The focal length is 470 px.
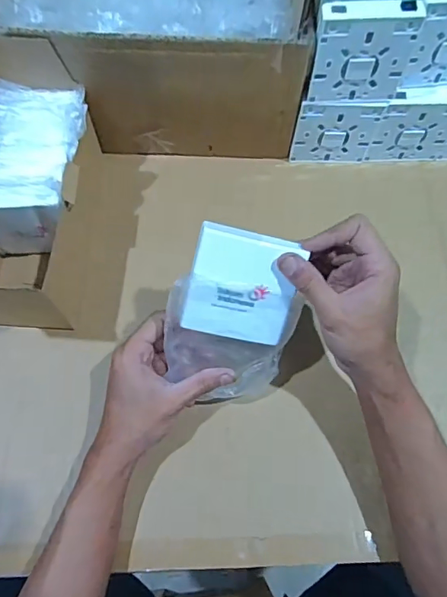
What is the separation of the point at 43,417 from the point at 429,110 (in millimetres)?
500

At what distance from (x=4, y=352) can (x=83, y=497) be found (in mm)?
184

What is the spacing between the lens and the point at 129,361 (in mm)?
395

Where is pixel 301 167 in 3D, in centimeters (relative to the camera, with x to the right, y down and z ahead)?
(9.3, -15.3, 56.9)

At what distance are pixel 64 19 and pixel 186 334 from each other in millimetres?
296

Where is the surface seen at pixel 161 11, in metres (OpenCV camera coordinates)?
(-0.055, -0.250, 0.436)

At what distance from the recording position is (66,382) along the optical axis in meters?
0.458

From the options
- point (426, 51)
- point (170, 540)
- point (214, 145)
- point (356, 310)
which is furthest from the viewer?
point (214, 145)

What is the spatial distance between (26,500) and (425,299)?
0.447 m

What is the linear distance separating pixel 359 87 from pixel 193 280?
265 millimetres

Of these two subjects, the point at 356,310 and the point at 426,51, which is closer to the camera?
the point at 356,310

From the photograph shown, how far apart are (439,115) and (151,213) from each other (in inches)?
12.64

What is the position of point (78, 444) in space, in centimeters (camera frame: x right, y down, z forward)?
(-13.9, 14.1, 43.5)

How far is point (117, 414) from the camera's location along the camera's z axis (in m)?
0.384

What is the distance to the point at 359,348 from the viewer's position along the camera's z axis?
0.355m

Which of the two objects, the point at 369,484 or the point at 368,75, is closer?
the point at 369,484

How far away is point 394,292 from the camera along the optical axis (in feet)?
1.174

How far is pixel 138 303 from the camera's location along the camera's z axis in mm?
490

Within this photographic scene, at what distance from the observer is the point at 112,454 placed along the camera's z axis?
377 mm

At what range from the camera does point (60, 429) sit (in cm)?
44.3

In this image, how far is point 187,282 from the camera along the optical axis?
0.366m

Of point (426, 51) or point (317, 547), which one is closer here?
point (317, 547)

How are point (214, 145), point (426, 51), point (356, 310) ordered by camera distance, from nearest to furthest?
point (356, 310), point (426, 51), point (214, 145)
